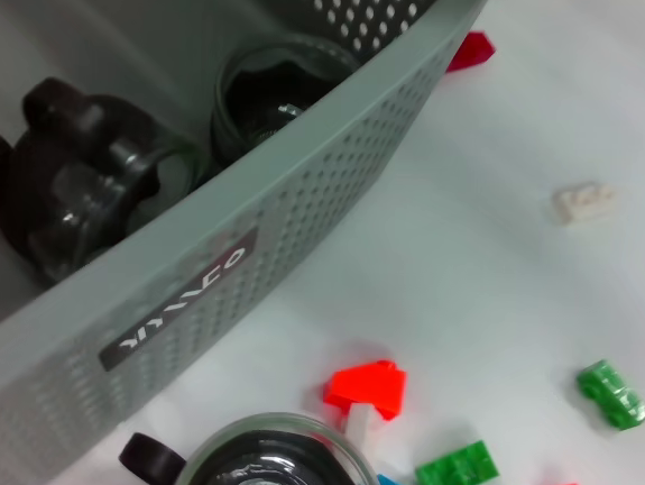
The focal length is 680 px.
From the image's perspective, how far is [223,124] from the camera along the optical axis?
291 mm

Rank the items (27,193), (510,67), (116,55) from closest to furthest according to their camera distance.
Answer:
1. (27,193)
2. (116,55)
3. (510,67)

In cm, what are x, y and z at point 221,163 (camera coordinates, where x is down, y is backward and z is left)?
(-3.6, -31.2, 4.6)

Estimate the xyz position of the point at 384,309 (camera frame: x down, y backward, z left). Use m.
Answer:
(0.032, -0.325, -0.029)

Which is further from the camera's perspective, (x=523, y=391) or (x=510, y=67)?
(x=510, y=67)

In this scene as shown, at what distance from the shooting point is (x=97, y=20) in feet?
1.185

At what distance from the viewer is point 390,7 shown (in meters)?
0.322

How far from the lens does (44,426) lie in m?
0.187

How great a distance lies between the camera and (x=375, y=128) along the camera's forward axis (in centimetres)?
23.9

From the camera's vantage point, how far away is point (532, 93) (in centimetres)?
41.0

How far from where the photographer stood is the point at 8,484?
0.686 ft

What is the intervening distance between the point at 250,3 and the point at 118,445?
0.805 ft

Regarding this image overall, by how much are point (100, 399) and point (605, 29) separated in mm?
394

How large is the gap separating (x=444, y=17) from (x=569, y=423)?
21.0 centimetres

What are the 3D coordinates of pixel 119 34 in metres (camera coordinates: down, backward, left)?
(-0.109, -0.361, 0.106)

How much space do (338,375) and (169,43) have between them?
0.652 feet

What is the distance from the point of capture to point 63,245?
0.849 feet

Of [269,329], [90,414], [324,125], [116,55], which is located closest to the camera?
[324,125]

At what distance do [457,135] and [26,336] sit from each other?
11.66 inches

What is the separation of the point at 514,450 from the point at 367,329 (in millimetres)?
84

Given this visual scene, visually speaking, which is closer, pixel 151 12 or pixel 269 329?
pixel 269 329

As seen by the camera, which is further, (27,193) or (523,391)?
(523,391)

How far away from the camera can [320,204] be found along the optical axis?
251mm
